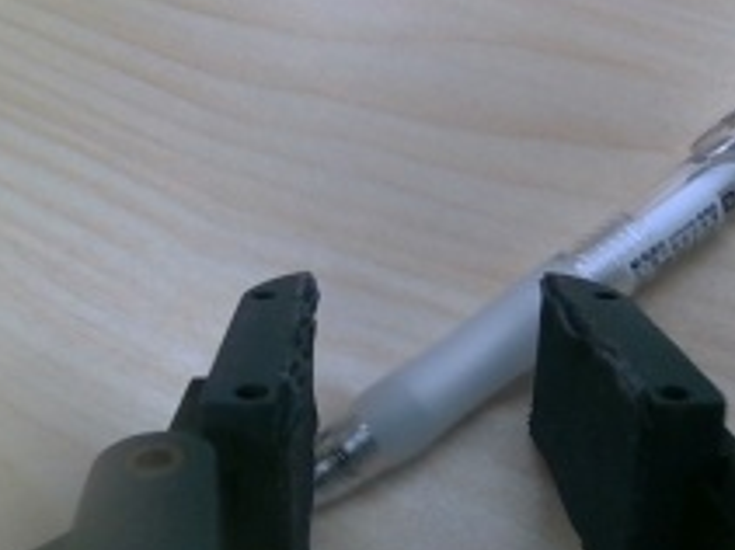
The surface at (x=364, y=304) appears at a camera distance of 12.4 centimeters.
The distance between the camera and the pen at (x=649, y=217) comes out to 11.9 centimeters.
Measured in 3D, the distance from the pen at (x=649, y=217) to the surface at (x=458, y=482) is 5.1 centimeters.
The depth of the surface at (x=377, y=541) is 10.6 centimeters.
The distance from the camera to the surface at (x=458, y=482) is 10.9 centimeters.
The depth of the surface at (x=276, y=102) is 14.8 centimeters.
